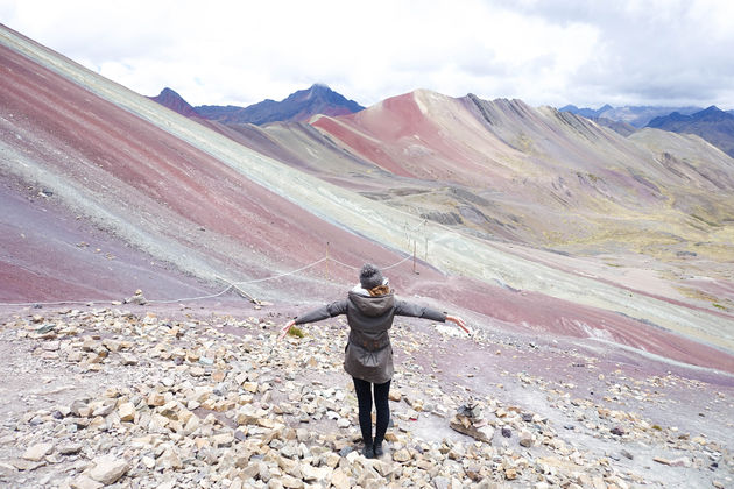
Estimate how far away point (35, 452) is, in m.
3.54
